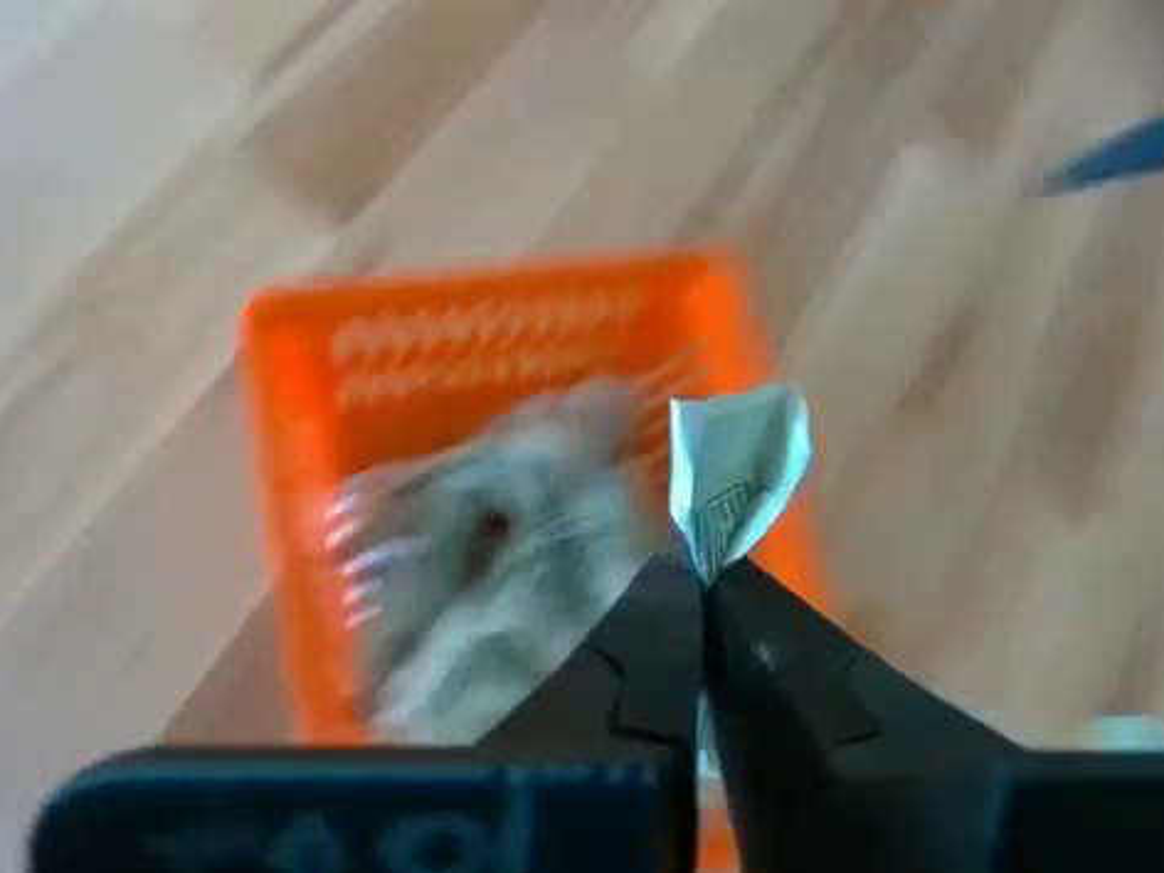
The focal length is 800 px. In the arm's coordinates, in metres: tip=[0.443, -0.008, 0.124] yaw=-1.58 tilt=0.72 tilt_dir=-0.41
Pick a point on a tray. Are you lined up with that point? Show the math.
Tray: at (484, 316)
Where the gripper would land, going straight down: (533, 645)
Gap right in the image ≈ -0.023 m
Gap up in the image ≈ 0.074 m
Image right, in the arm's axes = (cos(yaw), sin(yaw)) = (cos(-1.58), sin(-1.58)) = (-0.009, -1.000)
Image up, in the arm's axes = (-sin(yaw), cos(yaw)) = (1.000, -0.009)
Move = gap right × image right + gap up × image up = -0.023 × (-0.009, -1.000) + 0.074 × (1.000, -0.009) = (0.074, 0.022) m
Goal = tip + move = (0.443, -0.008) + (0.074, 0.022) = (0.517, 0.014) m
Length of the move = √(0.074² + 0.022²) = 0.077 m
Lined up (within 0.02 m)? 0.077 ≥ 0.02, so no
